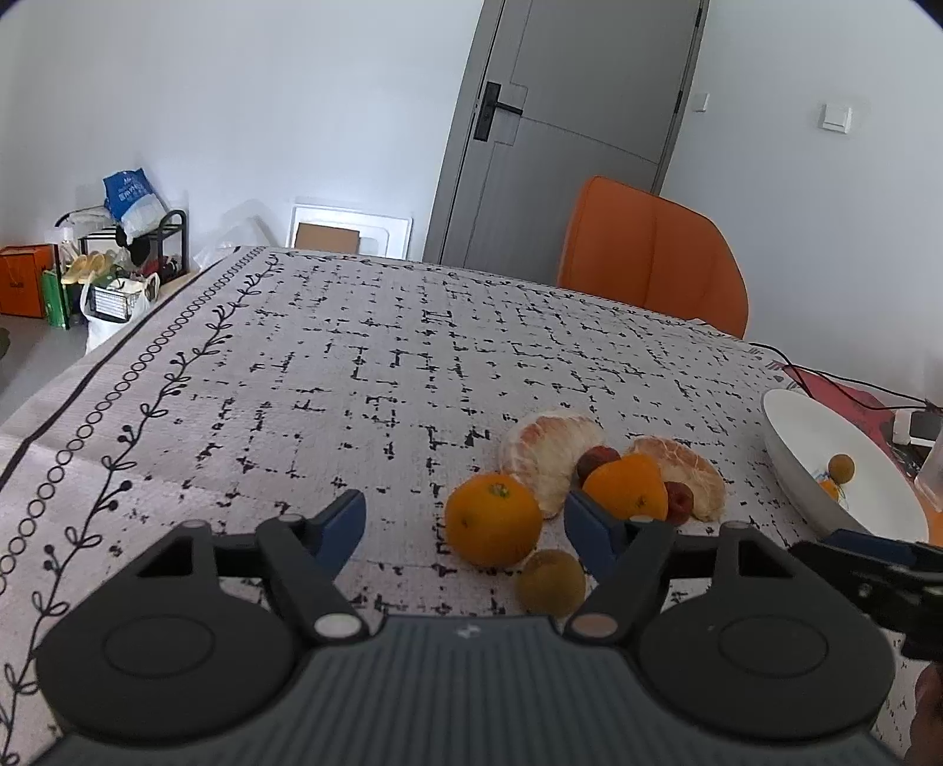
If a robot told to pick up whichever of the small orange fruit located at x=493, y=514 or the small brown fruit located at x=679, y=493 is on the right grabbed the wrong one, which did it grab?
the small orange fruit
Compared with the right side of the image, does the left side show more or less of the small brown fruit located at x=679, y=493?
less
